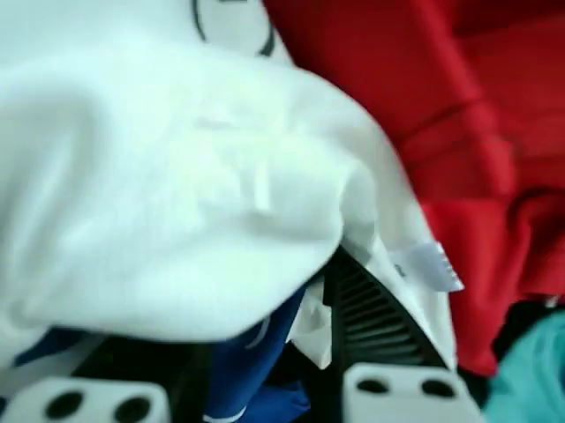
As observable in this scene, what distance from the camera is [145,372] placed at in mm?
81

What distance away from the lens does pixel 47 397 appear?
0.225 feet

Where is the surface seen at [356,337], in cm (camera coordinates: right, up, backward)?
(1.9, -3.0, -9.0)

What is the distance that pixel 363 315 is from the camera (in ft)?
0.32

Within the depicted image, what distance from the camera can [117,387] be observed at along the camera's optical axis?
7.2 cm

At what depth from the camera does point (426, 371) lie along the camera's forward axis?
0.08 meters

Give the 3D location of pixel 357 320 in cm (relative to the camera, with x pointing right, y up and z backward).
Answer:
(2.0, -2.7, -9.6)

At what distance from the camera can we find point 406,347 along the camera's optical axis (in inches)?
3.41

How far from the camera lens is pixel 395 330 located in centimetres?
9.2

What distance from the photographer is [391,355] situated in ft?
0.28

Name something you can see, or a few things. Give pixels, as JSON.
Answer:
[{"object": "white shirt", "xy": [177, 176]}]
